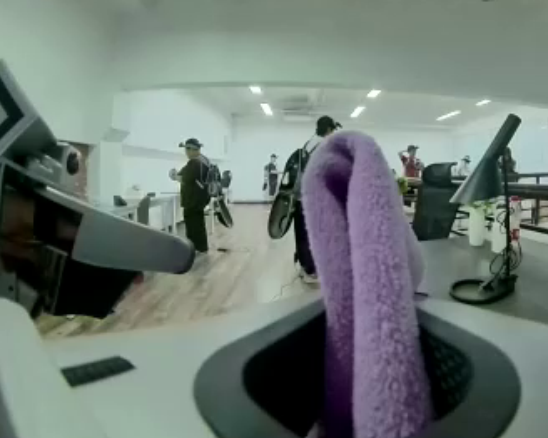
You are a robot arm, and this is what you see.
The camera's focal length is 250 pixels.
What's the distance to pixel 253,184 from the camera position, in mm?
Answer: The range from the camera to pixel 253,184 is 6061 mm.
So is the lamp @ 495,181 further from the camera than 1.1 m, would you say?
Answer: nope
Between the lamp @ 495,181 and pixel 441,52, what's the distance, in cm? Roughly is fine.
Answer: The real-world distance between the lamp @ 495,181 and pixel 441,52 is approximately 301 cm.
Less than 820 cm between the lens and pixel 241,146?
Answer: yep
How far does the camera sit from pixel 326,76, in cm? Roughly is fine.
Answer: In camera coordinates, pixel 326,76 has a depth of 253 cm.
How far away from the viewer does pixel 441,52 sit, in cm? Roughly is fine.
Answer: The distance from the camera to pixel 441,52 is 220 cm.
